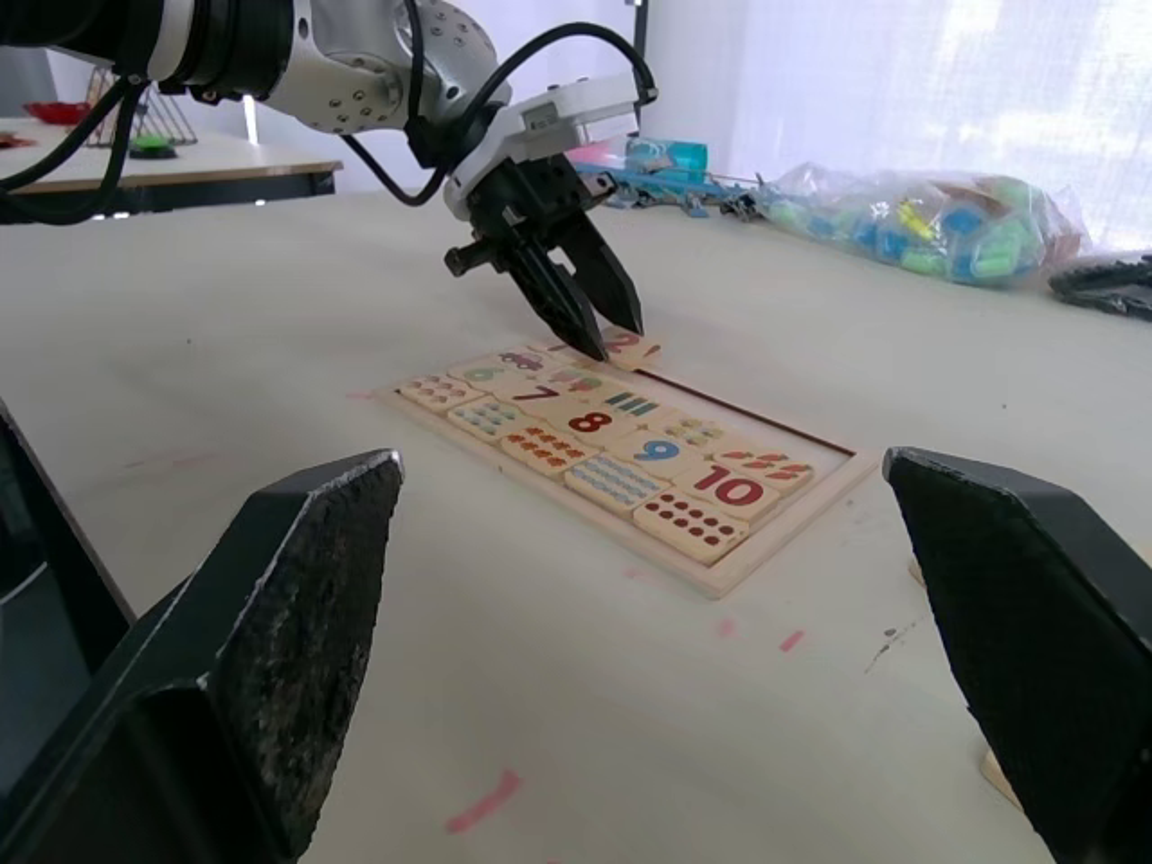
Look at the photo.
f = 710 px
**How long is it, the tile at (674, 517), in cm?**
Best guess, 4 centimetres.

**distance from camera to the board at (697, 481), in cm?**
Estimated at 28 centimetres.

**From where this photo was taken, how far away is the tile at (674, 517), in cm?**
Close to 26 centimetres.

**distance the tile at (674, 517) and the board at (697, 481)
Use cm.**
Somewhere around 3 centimetres.

